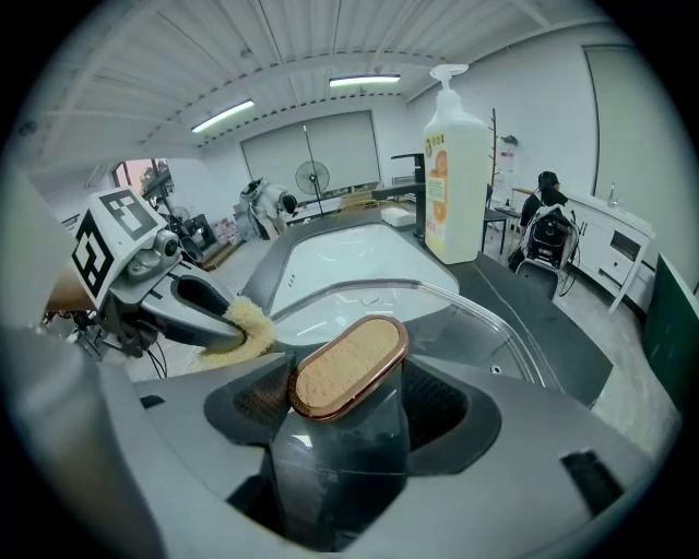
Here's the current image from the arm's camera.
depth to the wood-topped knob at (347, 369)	0.08 m.
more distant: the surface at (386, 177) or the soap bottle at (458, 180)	The surface at (386, 177).
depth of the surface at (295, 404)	0.08 m.
